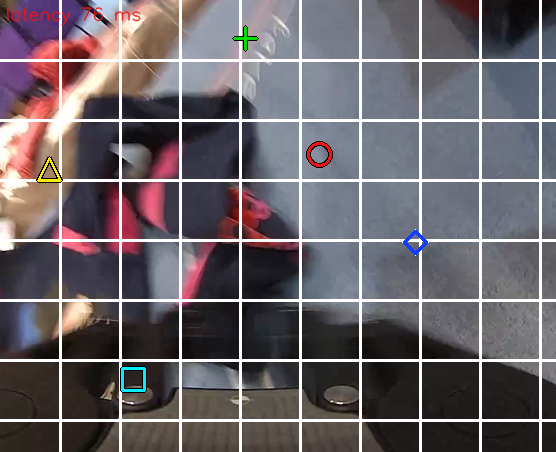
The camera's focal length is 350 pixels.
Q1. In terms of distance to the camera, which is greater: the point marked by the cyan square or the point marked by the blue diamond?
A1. point marked by the blue diamond

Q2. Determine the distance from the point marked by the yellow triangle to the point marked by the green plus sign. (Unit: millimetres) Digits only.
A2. 1064

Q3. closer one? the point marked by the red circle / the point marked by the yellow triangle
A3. point marked by the red circle

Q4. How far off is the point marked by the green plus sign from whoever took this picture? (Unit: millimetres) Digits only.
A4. 284

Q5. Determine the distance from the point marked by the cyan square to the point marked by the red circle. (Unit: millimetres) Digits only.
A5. 162

